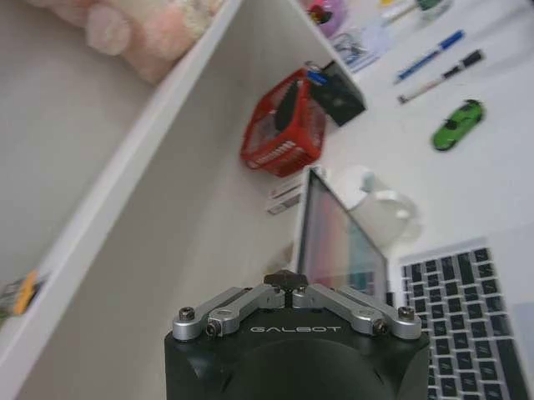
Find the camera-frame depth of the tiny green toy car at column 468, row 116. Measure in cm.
46.7 centimetres
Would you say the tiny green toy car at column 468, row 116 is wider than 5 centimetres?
No
